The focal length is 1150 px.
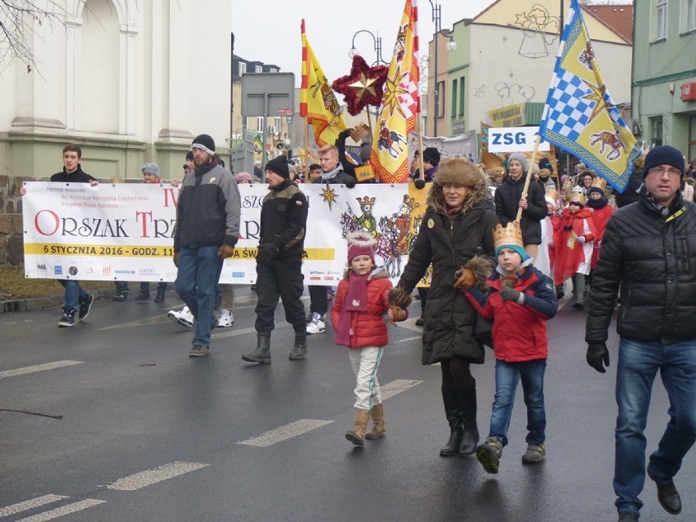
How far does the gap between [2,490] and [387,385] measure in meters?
3.83

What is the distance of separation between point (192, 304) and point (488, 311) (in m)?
5.11

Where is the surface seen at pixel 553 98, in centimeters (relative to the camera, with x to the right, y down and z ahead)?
(159, -126, 891)

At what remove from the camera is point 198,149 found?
1104 centimetres

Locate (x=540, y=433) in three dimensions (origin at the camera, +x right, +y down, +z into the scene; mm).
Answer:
(1129, 1012, 6770)

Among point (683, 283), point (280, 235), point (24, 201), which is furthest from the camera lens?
point (24, 201)

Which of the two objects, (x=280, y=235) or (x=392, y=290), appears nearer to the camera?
(x=392, y=290)

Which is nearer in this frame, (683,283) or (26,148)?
(683,283)

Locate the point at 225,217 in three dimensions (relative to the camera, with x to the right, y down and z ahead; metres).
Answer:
(-1.18, -0.42, 11.10)

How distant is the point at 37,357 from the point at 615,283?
266 inches

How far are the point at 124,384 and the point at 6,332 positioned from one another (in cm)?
375

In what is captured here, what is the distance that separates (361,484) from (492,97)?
6094cm

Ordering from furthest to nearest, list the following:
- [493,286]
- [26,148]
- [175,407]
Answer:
1. [26,148]
2. [175,407]
3. [493,286]

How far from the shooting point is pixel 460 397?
22.9ft

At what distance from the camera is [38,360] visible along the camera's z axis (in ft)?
34.9

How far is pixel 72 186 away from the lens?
14719mm

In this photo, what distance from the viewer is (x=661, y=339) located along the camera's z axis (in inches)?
216

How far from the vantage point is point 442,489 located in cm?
618

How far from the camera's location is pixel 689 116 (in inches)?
1420

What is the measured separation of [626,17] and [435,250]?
224ft

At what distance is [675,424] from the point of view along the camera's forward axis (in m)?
5.62

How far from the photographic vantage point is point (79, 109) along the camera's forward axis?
75.6 ft

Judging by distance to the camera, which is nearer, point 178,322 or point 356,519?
point 356,519
